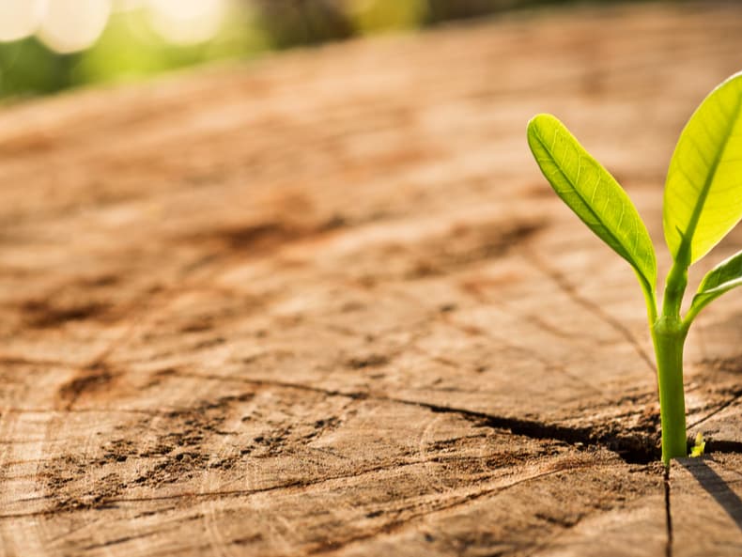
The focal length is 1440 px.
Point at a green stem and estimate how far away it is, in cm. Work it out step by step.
Pixel: (671, 362)
Endpoints: (666, 463), (673, 265)
Size in pixels = √((673 - 666)² + (463 - 265)²) = 198 px
Physical size ≈ 4.2 cm
Distance from the camera = focal length · physical size / size in pixels = 1440 · 4.2 / 198 = 30.5 cm
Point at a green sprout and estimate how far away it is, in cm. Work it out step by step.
Pixel: (690, 218)
Endpoints: (666, 465), (710, 93)
Size in pixels = √((710 - 666)² + (465 - 93)²) = 375 px
Physical size ≈ 7.8 cm
Distance from the camera = focal length · physical size / size in pixels = 1440 · 7.8 / 375 = 30.0 cm
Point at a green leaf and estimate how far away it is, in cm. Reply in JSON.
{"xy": [718, 164], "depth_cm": 29.8}
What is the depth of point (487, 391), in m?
0.338
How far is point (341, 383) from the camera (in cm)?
34.7
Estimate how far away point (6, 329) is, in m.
0.388
